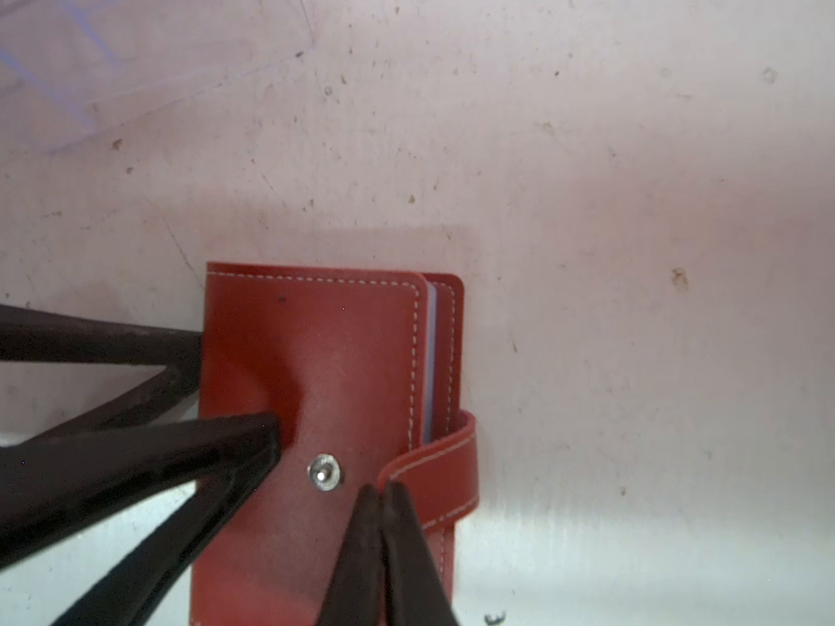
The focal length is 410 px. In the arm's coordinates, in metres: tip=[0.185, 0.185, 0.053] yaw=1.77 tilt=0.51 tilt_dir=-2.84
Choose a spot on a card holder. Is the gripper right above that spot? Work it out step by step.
Card holder: pixel (321, 350)
Going straight down, the gripper lands at: (375, 479)
Offset right in the picture ≈ -0.014 m
Offset up in the picture ≈ 0.030 m
Picture right, in the arm's axes = (cos(yaw), sin(yaw)) = (cos(1.77), sin(1.77)) = (-0.198, 0.980)
Picture up, in the arm's axes = (-sin(yaw), cos(yaw)) = (-0.980, -0.198)
Move = offset right · picture right + offset up · picture up = -0.014 · (-0.198, 0.980) + 0.030 · (-0.980, -0.198) = (-0.027, -0.020) m
Target = tip + move = (0.185, 0.185) + (-0.027, -0.020) = (0.158, 0.165) m
Length of the move = √((-0.027)² + (-0.020)²) = 0.034 m
Lined up (within 0.02 m)? 0.034 ≥ 0.02, so no
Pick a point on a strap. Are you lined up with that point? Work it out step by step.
Strap: pixel (439, 464)
Going straight down, the gripper lands at: (375, 479)
Offset right in the picture ≈ 0.016 m
Offset up in the picture ≈ 0.004 m
Picture right, in the arm's axes = (cos(yaw), sin(yaw)) = (cos(1.77), sin(1.77)) = (-0.198, 0.980)
Picture up, in the arm's axes = (-sin(yaw), cos(yaw)) = (-0.980, -0.198)
Move = offset right · picture right + offset up · picture up = 0.016 · (-0.198, 0.980) + 0.004 · (-0.980, -0.198) = (-0.007, 0.015) m
Target = tip + move = (0.185, 0.185) + (-0.007, 0.015) = (0.178, 0.200) m
Length of the move = √((-0.007)² + 0.015²) = 0.017 m
Lined up (within 0.02 m)? 0.017 < 0.02, so yes
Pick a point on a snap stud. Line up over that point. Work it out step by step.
Snap stud: pixel (324, 472)
Going straight down, the gripper lands at: (375, 479)
Offset right in the picture ≈ -0.013 m
Offset up in the picture ≈ 0.001 m
Picture right, in the arm's axes = (cos(yaw), sin(yaw)) = (cos(1.77), sin(1.77)) = (-0.198, 0.980)
Picture up, in the arm's axes = (-sin(yaw), cos(yaw)) = (-0.980, -0.198)
Move = offset right · picture right + offset up · picture up = -0.013 · (-0.198, 0.980) + 0.001 · (-0.980, -0.198) = (0.002, -0.013) m
Target = tip + move = (0.185, 0.185) + (0.002, -0.013) = (0.187, 0.172) m
Length of the move = √(0.002² + (-0.013)²) = 0.013 m
Lined up to begin with (within 0.02 m)? 0.013 < 0.02, so yes
